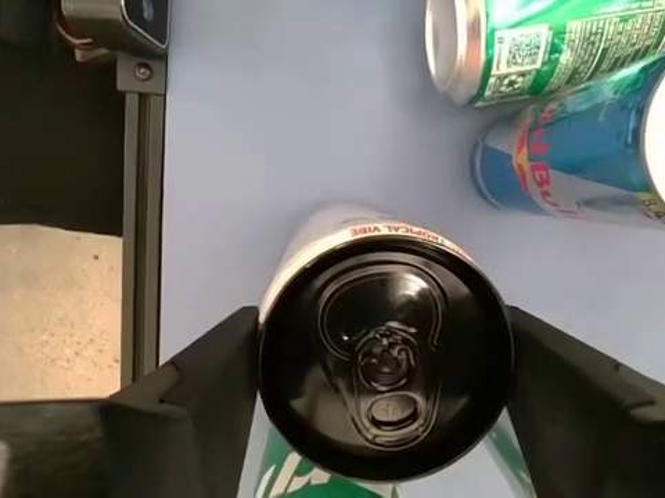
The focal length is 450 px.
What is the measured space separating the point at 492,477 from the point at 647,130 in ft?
0.707

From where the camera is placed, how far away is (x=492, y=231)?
23.9 centimetres

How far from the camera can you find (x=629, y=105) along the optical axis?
11.8 centimetres

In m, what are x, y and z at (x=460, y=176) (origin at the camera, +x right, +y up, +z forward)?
(0.066, 0.038, 0.234)

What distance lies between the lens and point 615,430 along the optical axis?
0.206 ft

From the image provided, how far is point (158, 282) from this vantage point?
0.769 feet

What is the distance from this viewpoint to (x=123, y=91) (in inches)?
9.14

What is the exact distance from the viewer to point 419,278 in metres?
0.093

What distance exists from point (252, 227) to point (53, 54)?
0.146m

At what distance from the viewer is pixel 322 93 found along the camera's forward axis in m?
0.223

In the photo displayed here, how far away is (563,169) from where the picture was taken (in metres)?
0.150

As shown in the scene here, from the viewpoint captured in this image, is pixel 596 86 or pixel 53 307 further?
pixel 53 307

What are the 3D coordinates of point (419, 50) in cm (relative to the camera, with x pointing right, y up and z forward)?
(4.3, 9.9, 22.3)

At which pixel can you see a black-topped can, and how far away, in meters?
(383,363), 0.093 meters

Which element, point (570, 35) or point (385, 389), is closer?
point (385, 389)

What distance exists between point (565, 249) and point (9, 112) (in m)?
0.314

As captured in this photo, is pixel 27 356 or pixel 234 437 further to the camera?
pixel 27 356

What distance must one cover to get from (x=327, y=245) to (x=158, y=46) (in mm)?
174
